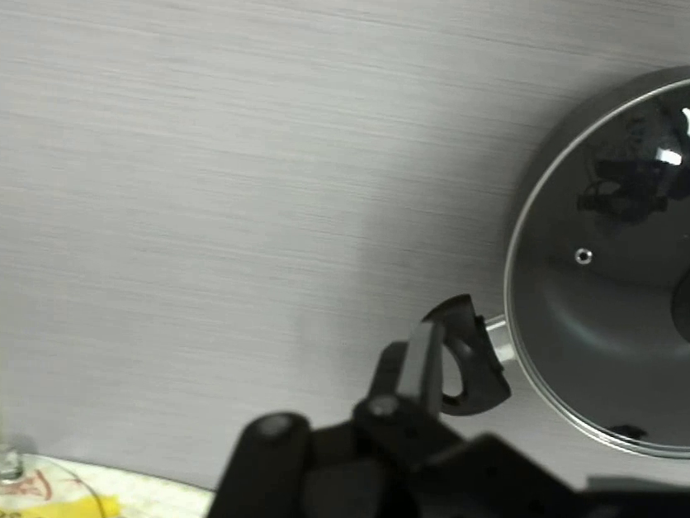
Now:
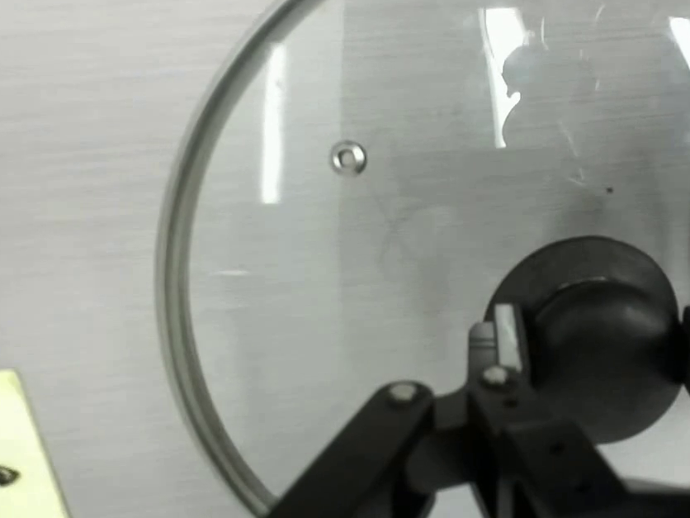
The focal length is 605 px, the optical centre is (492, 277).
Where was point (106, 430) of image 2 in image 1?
[29, 277]
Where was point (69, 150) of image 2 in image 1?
[40, 63]
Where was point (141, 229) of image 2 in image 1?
[80, 132]
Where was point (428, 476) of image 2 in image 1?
on the gripper
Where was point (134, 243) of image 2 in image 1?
[73, 141]
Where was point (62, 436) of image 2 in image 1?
out of view
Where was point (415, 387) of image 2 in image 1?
on the gripper
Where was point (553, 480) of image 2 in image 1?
on the gripper
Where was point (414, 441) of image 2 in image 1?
on the gripper
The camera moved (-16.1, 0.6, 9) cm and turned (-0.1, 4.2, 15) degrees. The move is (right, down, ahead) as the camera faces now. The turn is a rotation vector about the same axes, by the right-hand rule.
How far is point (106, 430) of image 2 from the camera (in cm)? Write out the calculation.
In image 1: (29, 277)
Lens distortion: small
With the camera's turn undone = (29, 277) rotated by (0.1, -4.2, -15) degrees = (-28, 409)
Parallax in x = -28 - 106 = -134 px
Pixels from centre = -28 - 492 = -520 px
Depth = (focal length * move right - pixels from centre * move ahead) / parallax = (605 * (-16.1) - (-520) * 9) / (-134) = (-9740.5 - (-4680)) / (-134) = -5060.5 / (-134) = 37.8 cm
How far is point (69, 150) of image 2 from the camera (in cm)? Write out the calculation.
In image 1: (40, 63)
Lens distortion: small
With the camera's turn undone = (40, 63) rotated by (0.1, -4.2, -15) degrees = (-77, 186)
Parallax in x = -77 - 69 = -146 px
Pixels from centre = -77 - 492 = -569 px
Depth = (focal length * move right - pixels from centre * move ahead) / parallax = (605 * (-16.1) - (-569) * 9) / (-146) = (-9740.5 - (-5121)) / (-146) = -4619.5 / (-146) = 31.6 cm
